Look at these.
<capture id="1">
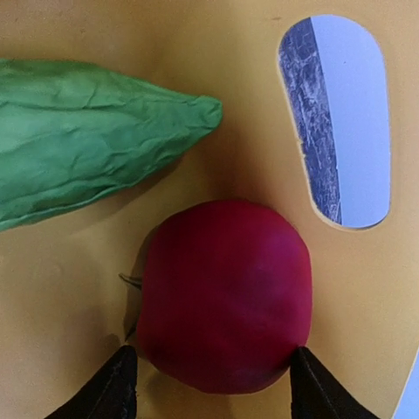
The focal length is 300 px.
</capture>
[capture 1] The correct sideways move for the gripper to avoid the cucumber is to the right.
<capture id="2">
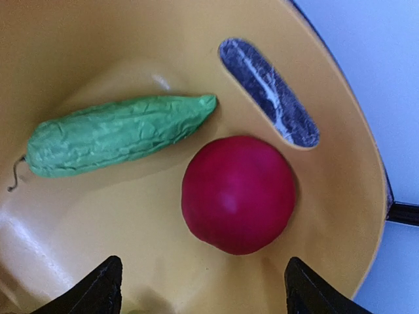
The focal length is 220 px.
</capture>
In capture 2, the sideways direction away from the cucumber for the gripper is right.
